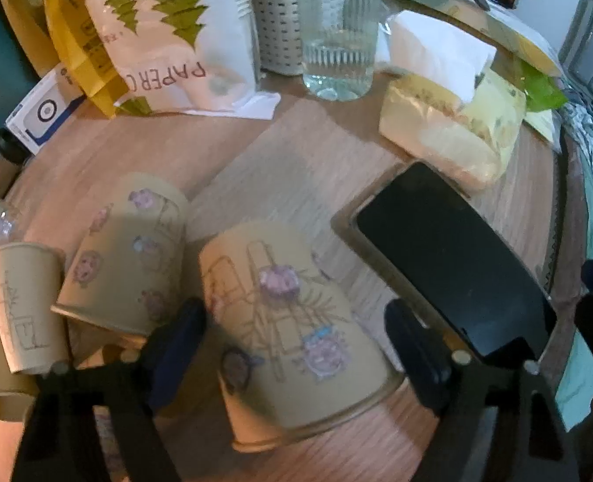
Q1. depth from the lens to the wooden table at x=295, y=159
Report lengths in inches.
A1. 7.3

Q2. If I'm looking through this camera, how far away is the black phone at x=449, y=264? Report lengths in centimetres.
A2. 13.8

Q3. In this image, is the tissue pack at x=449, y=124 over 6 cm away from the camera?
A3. Yes.

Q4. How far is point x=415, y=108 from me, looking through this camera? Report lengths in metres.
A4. 0.147

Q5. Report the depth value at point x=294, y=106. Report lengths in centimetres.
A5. 20.6

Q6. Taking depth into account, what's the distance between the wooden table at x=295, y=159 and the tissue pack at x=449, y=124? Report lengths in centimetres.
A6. 10.9

